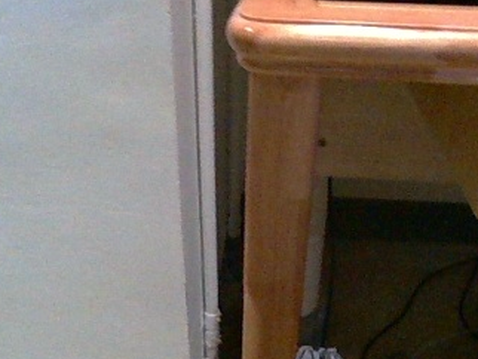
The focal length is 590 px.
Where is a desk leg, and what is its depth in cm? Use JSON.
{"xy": [284, 103], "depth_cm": 31.4}
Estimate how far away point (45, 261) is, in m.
0.750
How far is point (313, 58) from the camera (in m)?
0.285
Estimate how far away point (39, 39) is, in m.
0.602
